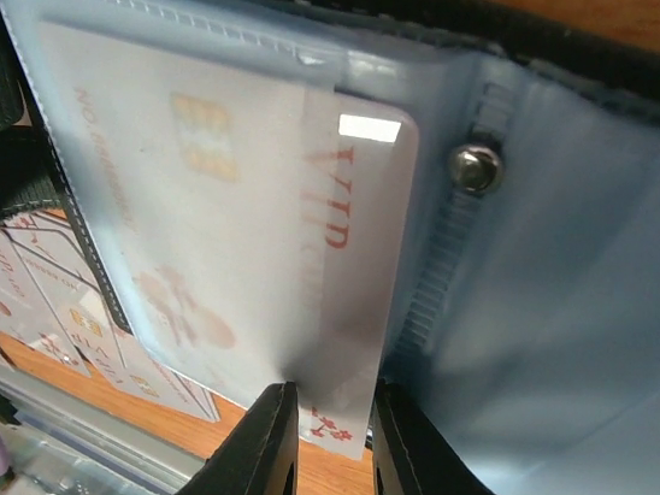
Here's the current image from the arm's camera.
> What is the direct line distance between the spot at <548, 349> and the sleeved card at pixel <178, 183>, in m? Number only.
0.058
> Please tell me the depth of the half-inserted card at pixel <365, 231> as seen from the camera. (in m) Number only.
0.058
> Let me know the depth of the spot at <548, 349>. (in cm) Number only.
6.8
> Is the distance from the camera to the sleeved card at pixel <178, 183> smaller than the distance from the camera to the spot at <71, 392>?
Yes
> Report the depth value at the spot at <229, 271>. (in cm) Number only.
7.6
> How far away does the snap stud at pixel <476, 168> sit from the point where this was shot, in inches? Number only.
2.1
